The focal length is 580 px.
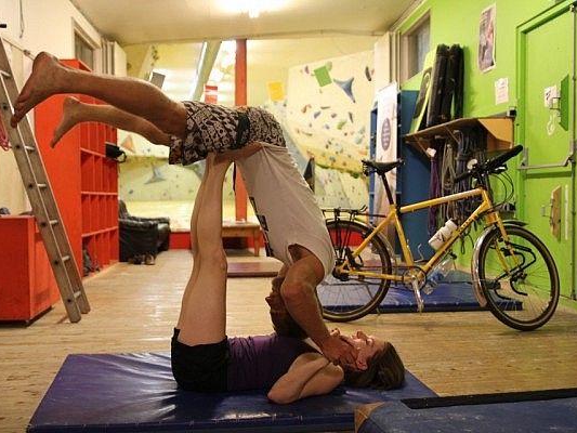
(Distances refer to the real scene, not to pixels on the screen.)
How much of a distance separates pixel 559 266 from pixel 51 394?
11.4 feet

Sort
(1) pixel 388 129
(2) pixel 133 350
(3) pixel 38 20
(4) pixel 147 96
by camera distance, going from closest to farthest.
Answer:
(4) pixel 147 96, (2) pixel 133 350, (3) pixel 38 20, (1) pixel 388 129

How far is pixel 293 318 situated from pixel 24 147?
2.33 meters

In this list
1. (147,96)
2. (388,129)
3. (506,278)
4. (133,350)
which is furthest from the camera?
(388,129)

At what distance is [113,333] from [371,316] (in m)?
1.65

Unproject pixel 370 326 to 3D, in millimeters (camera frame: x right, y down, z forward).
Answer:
(508, 678, 3607)

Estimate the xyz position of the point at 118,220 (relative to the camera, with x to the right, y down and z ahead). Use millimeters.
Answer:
(-2105, 47, 7217)

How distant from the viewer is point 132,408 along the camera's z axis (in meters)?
1.99

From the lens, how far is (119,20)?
24.8ft

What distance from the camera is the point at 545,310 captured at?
3.54 metres

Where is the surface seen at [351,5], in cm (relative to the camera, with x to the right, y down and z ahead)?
(78, -263, 729)

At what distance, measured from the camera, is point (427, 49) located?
24.1 feet

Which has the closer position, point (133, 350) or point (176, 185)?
point (133, 350)

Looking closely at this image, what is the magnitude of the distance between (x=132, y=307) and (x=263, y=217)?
2101 mm

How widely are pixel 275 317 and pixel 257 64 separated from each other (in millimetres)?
7332

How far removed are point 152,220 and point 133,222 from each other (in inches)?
34.6

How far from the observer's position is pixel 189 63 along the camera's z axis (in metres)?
9.16

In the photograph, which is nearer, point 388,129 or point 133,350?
point 133,350

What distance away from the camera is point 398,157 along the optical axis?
21.5 ft

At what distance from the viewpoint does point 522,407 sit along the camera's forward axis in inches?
68.2

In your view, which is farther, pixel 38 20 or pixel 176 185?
pixel 176 185

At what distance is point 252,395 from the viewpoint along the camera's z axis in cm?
214

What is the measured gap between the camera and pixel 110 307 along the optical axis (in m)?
4.22
